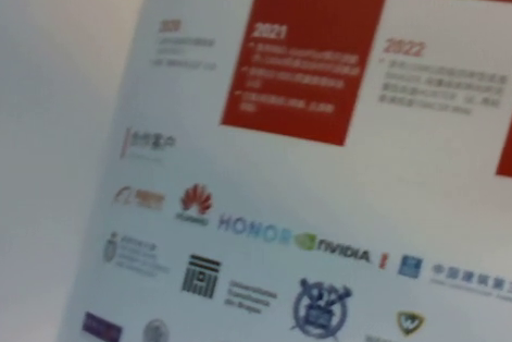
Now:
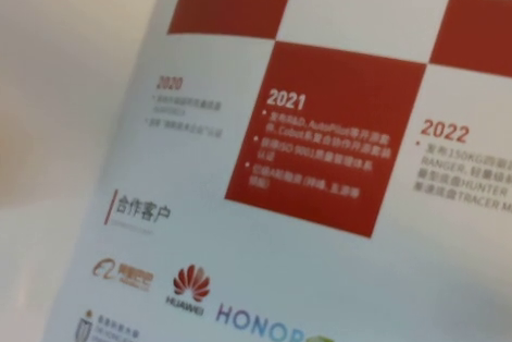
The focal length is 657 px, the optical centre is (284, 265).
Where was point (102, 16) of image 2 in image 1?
out of view
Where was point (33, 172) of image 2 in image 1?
[45, 128]
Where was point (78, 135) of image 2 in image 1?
[80, 91]
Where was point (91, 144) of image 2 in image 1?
[93, 98]
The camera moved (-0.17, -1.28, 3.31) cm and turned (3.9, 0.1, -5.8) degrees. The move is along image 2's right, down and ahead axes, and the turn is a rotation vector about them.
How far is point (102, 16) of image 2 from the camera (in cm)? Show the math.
In image 1: out of view, so can't triangulate
Estimated depth ≈ 24.2 cm
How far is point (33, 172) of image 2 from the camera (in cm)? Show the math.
In image 1: (45, 128)
Lens distortion: small
Without the rotation = (45, 128) rotated by (-3.9, -0.1, 5.8) degrees = (59, 151)
Parallax in x = 59 - 33 = 26 px
Pixels from centre = 59 - 284 = -225 px
Depth = (focal length * move right - pixels from centre * move ahead) / parallax = (657 * (-0.17) - (-225) * 3.31) / 26 = (-111.69 - (-744.75)) / 26 = 633.06 / 26 = 24.3 cm
